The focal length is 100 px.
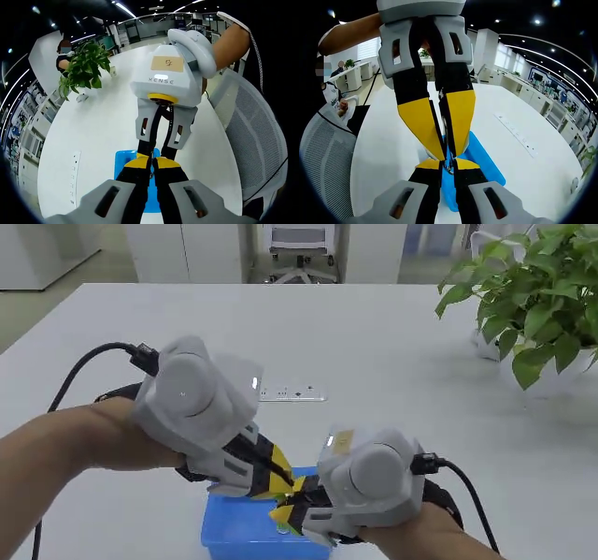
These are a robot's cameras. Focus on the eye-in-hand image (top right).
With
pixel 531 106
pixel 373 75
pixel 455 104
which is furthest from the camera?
pixel 373 75

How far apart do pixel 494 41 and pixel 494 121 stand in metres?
4.595

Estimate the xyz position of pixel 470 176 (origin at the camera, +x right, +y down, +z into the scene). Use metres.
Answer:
(0.017, 0.051, 0.067)

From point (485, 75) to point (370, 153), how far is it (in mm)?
4455

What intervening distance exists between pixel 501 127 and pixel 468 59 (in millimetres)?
381

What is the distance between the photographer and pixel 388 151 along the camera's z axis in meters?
0.212

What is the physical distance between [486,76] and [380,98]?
4.287 meters

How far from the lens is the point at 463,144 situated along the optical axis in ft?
0.224

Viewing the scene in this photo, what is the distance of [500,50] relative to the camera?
380.4 centimetres

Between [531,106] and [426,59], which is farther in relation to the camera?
[426,59]

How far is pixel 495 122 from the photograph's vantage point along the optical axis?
394 millimetres

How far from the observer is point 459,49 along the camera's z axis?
0.067m

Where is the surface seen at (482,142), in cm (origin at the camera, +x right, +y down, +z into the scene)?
(10.4, 9.1, 29.4)

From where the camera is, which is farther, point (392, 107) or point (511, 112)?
point (511, 112)

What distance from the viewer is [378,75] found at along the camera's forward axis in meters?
3.304

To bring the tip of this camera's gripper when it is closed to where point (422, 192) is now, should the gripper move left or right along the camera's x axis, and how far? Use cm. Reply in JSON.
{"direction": "left", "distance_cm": 2.1}

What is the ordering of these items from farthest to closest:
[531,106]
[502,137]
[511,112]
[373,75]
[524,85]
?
[373,75] > [524,85] > [531,106] > [511,112] > [502,137]

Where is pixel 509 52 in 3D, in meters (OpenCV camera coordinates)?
(3.371, -3.453, 3.960)

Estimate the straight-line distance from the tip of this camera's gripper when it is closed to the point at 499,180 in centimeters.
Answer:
12.6

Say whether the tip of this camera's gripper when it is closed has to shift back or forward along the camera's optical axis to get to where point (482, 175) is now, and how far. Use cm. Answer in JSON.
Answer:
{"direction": "back", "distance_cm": 5.9}

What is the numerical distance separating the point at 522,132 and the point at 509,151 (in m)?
0.168

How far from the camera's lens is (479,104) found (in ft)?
1.691

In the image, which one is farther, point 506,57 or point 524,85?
point 506,57

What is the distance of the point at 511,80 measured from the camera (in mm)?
2621

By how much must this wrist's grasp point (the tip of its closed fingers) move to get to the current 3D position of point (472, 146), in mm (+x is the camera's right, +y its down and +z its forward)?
(54, 20, 113)

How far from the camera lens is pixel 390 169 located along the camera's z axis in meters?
0.175

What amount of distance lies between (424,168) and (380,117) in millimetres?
334
